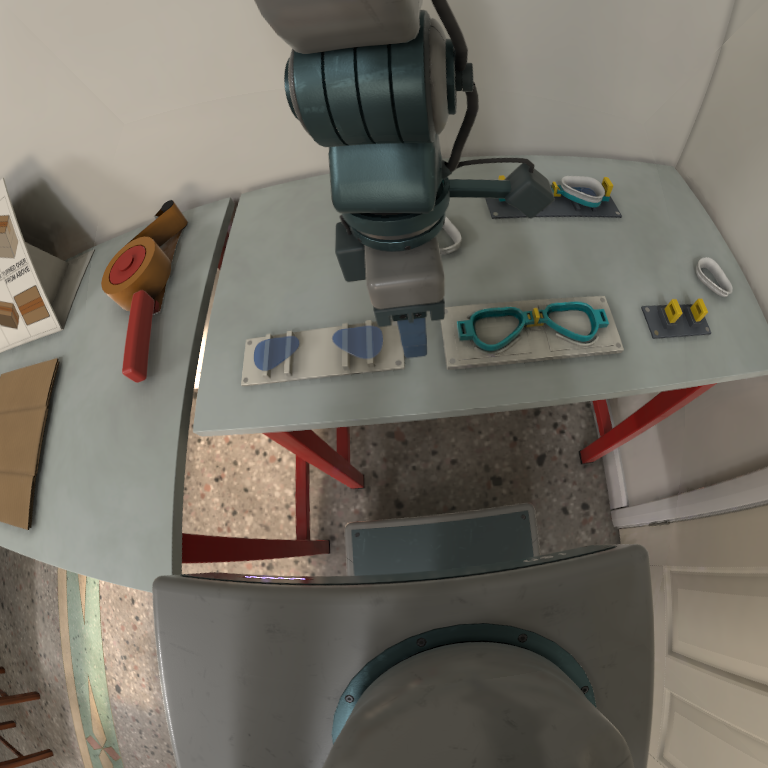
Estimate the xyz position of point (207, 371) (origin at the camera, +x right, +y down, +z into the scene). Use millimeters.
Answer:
(-213, -15, 430)

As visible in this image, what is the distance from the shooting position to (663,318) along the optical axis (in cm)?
36.4

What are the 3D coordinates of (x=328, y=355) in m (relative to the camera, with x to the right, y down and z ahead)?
(-0.060, -0.031, 0.410)

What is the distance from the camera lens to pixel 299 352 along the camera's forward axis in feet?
1.366

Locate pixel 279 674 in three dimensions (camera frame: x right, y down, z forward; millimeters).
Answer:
(-66, 183, 188)

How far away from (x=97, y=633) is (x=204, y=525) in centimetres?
74.2

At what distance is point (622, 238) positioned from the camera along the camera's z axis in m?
0.428

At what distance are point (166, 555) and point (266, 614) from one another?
0.224 metres

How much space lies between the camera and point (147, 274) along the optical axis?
45.8cm

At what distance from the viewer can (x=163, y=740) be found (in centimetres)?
78.9

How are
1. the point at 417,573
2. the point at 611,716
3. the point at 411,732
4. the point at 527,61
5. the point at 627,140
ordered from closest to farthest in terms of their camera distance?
the point at 411,732, the point at 611,716, the point at 417,573, the point at 527,61, the point at 627,140

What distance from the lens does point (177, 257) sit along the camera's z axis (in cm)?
52.5

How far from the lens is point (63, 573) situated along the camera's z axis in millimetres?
1078

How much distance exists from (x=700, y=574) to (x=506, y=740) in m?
0.793

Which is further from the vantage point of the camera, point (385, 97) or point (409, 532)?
point (409, 532)

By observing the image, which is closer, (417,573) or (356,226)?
(356,226)

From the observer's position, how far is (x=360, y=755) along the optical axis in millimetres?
104

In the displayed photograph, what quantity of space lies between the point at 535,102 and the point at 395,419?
509 millimetres

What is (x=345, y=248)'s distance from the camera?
24.6 cm

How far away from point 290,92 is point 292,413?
31.0 centimetres

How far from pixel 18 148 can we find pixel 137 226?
30.8 cm

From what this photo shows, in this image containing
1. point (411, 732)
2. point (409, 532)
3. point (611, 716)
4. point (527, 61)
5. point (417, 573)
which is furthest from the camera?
point (409, 532)

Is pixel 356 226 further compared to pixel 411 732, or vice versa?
pixel 356 226
